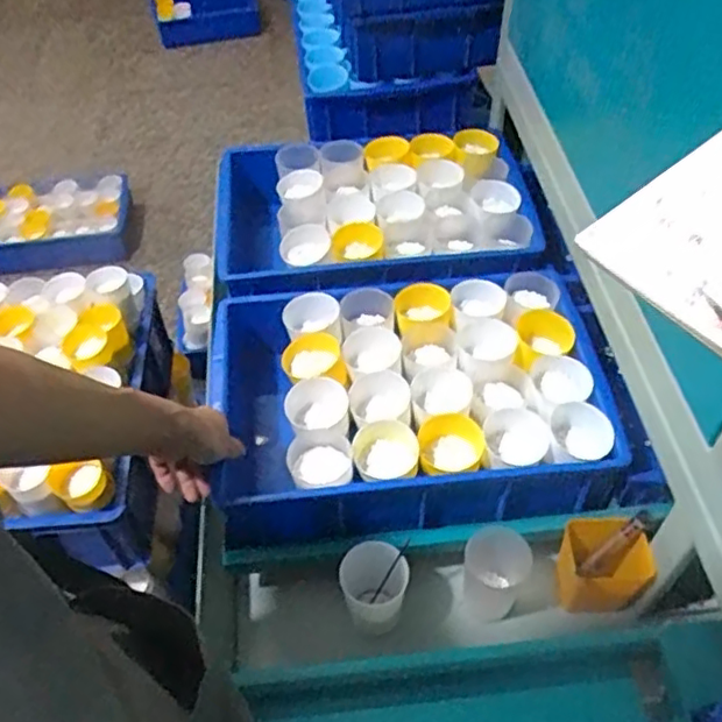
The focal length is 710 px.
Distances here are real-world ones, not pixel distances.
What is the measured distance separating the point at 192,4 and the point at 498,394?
7.072ft

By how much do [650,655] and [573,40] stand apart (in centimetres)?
58.2

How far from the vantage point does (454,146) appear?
37.61 inches

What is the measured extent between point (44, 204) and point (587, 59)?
1.543m

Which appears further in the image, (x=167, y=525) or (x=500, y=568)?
(x=167, y=525)

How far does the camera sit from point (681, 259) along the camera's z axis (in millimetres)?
260

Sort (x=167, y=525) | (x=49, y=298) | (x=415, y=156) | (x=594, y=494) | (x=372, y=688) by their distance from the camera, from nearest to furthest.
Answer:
1. (x=372, y=688)
2. (x=594, y=494)
3. (x=415, y=156)
4. (x=49, y=298)
5. (x=167, y=525)

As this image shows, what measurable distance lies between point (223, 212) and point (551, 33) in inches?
16.86

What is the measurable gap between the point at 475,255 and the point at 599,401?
240 mm

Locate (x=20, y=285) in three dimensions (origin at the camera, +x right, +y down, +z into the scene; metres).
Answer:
(-0.513, -0.113, 1.070)

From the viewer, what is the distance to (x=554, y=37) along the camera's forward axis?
28.96 inches

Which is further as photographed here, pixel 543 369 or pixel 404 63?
pixel 404 63

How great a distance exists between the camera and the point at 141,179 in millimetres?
2059

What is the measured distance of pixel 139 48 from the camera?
2353 millimetres

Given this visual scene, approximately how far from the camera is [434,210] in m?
0.914

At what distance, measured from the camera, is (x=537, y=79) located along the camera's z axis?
823 mm

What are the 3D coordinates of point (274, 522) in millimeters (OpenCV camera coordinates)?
(-84, 156, 683)

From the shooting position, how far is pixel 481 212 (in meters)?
0.879

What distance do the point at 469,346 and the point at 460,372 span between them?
53 millimetres

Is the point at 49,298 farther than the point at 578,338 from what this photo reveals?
Yes

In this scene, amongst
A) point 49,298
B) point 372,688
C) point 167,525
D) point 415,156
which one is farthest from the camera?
point 167,525

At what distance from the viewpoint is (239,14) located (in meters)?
2.319

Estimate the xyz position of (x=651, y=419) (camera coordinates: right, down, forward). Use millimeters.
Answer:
(268, 54, 649)
